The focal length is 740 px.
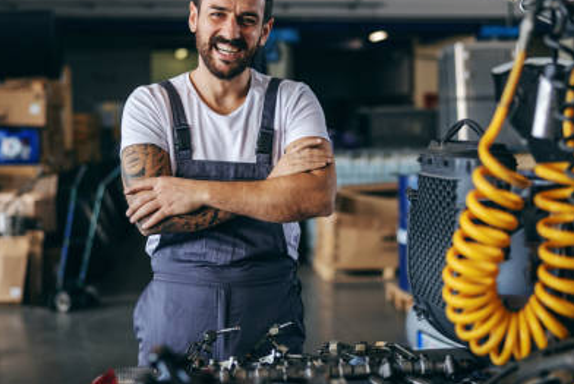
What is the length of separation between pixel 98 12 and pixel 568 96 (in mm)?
9753

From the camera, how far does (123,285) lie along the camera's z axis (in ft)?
19.6

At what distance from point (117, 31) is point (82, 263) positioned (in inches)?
208

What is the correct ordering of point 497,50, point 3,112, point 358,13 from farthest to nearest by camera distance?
point 358,13 > point 3,112 > point 497,50

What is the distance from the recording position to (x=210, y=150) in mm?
1802

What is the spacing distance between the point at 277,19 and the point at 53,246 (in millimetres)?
5455

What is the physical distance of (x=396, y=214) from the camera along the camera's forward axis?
5948 mm

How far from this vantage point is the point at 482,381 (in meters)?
1.04

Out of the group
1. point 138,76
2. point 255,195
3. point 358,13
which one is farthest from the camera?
point 138,76

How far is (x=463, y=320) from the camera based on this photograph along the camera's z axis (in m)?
1.03

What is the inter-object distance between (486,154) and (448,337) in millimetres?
385

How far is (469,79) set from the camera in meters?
4.51

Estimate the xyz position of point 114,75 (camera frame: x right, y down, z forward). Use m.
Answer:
(-3.09, -2.09, 13.31)

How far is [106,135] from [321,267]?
679 cm

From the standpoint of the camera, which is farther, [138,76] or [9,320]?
[138,76]

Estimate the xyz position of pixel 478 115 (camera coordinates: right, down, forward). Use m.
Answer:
(1.17, -0.47, 4.46)

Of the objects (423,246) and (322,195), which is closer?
(423,246)

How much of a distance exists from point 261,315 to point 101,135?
10.5 meters

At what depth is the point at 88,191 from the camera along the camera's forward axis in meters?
6.20

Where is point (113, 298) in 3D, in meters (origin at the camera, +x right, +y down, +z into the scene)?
(-1.26, 0.77, 5.49)

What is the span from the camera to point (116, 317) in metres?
4.93

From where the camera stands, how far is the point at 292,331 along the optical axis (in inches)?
68.9

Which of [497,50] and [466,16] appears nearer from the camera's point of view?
[497,50]
